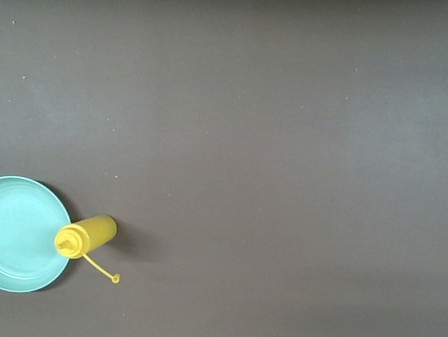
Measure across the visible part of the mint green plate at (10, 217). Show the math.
Real size ≈ 19.6 cm
Edge pixels: (12, 291), (15, 176)
Apparent size = sqrt((15 - 12)^2 + (291 - 176)^2) = 115 px
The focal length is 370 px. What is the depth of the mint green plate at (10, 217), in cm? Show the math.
Depth = focal length * real size / apparent size = 370 * 19.6 / 115 = 63.1 cm
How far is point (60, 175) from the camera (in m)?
0.629
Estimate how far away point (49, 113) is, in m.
0.618
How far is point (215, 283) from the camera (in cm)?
63.7
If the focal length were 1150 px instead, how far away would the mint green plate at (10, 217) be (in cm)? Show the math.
Depth = focal length * real size / apparent size = 1150 * 19.6 / 115 = 196.0 cm
